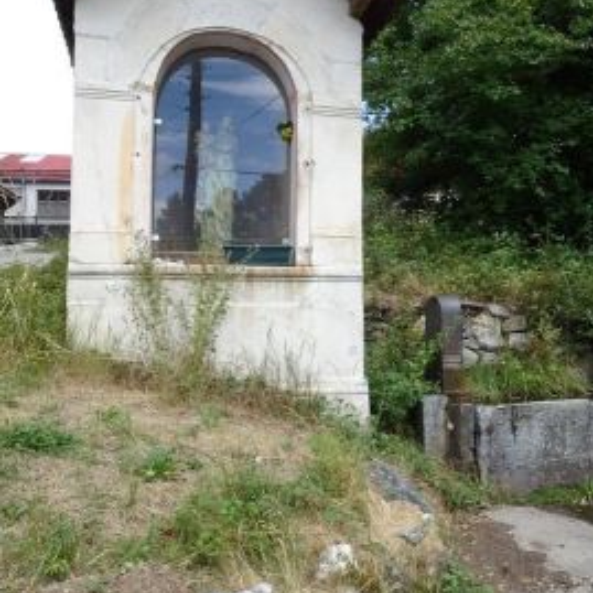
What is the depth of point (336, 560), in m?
3.667
